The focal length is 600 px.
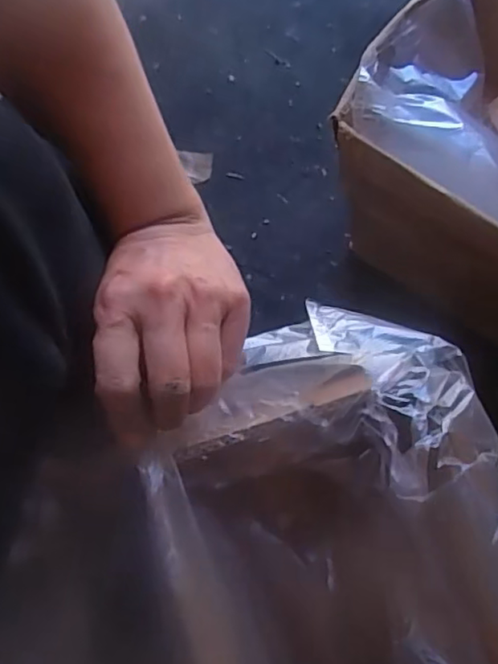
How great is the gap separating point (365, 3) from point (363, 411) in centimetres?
65.4

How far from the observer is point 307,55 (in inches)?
29.73

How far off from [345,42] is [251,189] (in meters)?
0.223

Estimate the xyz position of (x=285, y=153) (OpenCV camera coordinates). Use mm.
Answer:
(48, -214, 726)

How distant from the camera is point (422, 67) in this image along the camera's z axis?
0.476 metres

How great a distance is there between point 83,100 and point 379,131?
8.89 inches

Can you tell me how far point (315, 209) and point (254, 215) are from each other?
72 mm

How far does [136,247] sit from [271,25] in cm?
56.8

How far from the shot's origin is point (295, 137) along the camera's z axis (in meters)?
0.729

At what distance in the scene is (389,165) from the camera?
440 mm

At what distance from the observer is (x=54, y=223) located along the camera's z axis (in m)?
0.269

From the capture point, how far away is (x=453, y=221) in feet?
1.449

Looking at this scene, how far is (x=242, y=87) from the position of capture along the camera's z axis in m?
0.754

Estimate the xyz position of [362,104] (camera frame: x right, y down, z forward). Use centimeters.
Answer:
(8.6, -16.7, 43.6)

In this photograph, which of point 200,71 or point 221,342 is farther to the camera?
point 200,71

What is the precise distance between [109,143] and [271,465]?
0.614 ft

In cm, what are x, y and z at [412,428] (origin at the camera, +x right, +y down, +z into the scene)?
(7.5, 4.4, 26.4)

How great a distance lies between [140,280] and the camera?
29.0 centimetres

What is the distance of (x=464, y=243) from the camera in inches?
18.04
